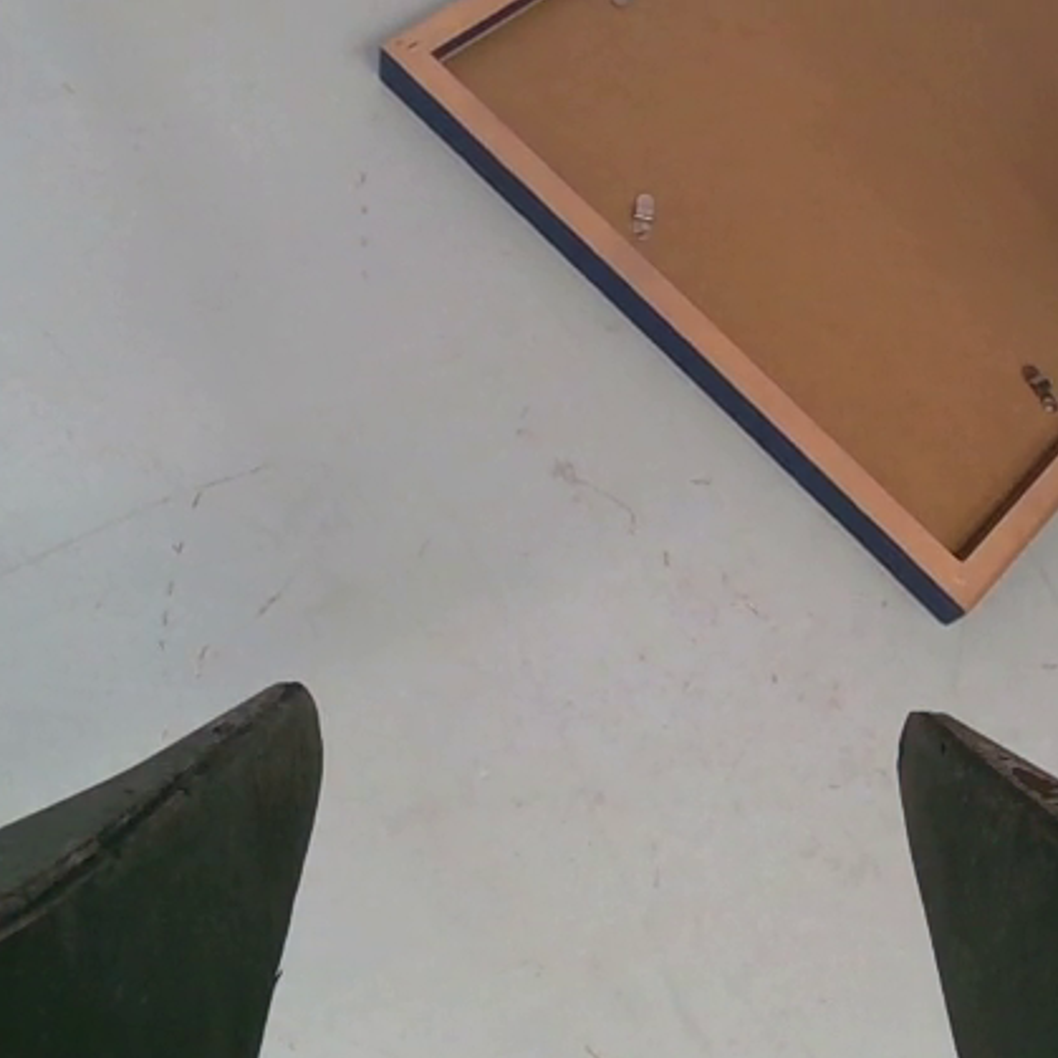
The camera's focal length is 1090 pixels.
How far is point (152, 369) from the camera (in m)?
0.405
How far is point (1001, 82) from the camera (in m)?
0.543
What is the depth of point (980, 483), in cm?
46.9
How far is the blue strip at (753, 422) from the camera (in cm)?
45.8
